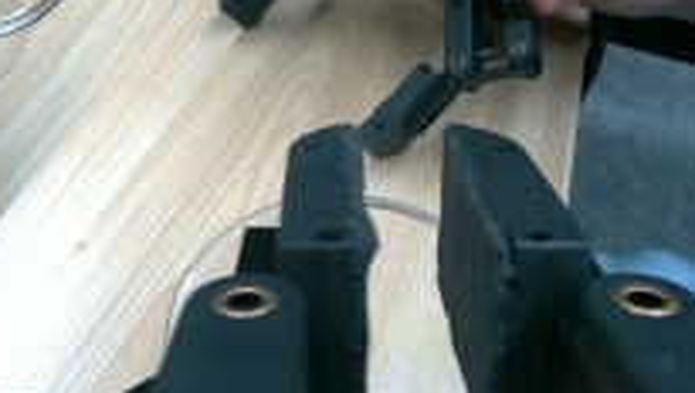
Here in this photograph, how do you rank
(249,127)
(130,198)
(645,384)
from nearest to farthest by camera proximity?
(645,384) → (130,198) → (249,127)

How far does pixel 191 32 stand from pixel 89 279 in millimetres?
138

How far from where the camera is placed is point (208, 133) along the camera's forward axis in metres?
0.29

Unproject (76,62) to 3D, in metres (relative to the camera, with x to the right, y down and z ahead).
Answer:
(-0.112, -0.055, 0.304)

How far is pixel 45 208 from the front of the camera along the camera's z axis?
25.3 centimetres

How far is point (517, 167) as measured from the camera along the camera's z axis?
0.330ft

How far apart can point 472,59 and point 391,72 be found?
0.231ft

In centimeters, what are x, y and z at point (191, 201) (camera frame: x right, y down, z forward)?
(-5.6, 0.2, 26.6)

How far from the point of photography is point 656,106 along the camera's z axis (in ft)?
4.31

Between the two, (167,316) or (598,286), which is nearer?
(598,286)

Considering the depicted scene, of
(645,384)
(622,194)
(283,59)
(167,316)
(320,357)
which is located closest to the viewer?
(645,384)

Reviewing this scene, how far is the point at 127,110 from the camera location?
0.29 m

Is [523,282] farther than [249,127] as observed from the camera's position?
No

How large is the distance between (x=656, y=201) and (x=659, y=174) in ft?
0.22

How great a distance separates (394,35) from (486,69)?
9.2cm

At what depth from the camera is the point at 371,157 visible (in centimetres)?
29.4

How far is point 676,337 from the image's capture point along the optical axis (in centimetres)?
7.0

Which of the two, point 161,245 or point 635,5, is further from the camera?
point 635,5

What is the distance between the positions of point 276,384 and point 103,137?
0.23 meters

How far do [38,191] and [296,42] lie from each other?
0.448 feet

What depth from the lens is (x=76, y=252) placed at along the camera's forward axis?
0.24m

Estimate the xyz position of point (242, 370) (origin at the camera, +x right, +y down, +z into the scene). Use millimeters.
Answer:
(-10, 16, 67)

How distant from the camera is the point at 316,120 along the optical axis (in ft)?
1.01
